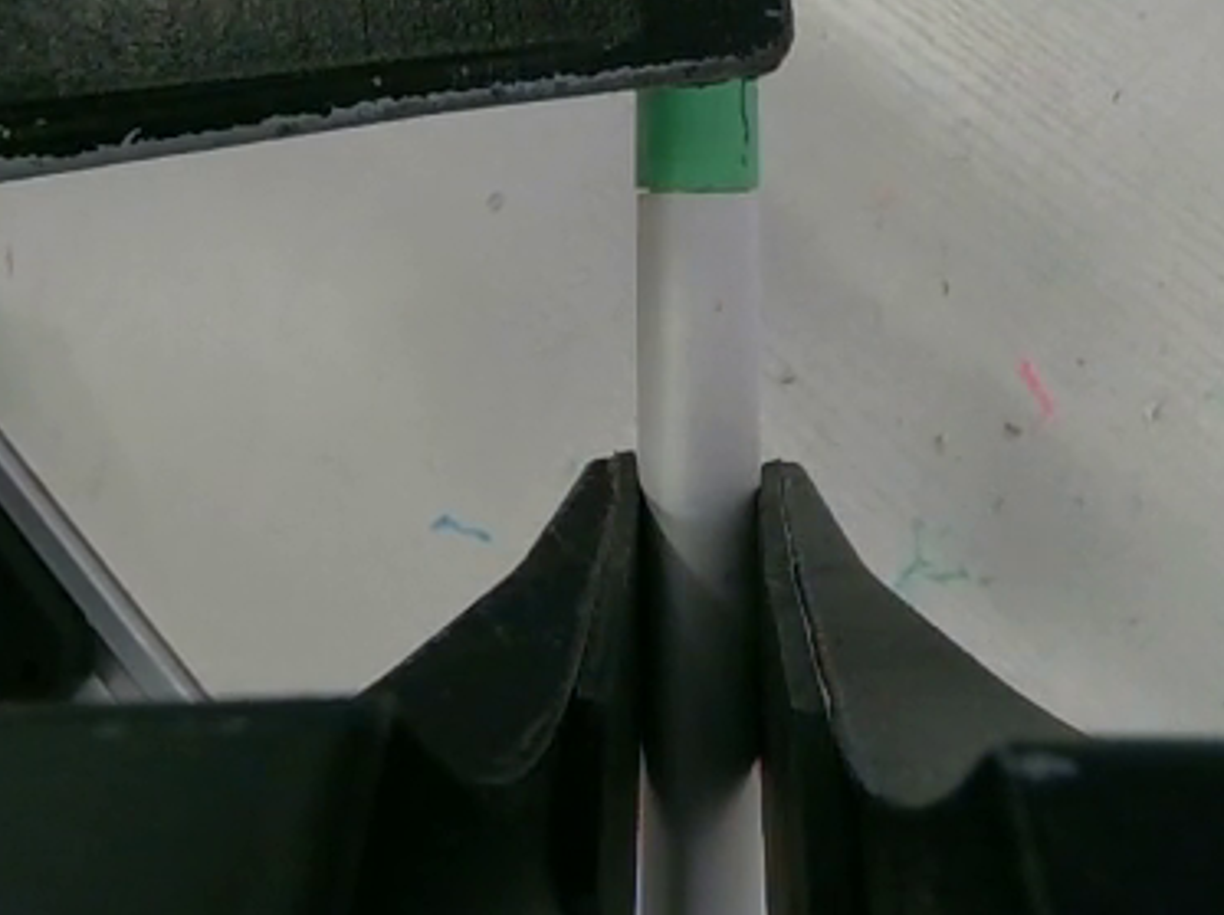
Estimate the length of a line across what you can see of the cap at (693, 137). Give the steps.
Real size ≈ 1.2 cm
Opposite edges: (638, 137), (756, 137)
Size in the image = 756 − 638 = 118 px
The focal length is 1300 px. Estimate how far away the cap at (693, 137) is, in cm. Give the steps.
Distance from the camera = focal length × real size ÷ size in the image = 1300 × 1.2 ÷ 118 = 13.2 cm
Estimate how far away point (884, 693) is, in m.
0.083
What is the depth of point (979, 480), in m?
0.272
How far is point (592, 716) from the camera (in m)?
0.080
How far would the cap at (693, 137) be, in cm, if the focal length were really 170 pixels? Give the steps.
Distance from the camera = focal length × real size ÷ size in the image = 170 × 1.2 ÷ 118 = 1.7 cm
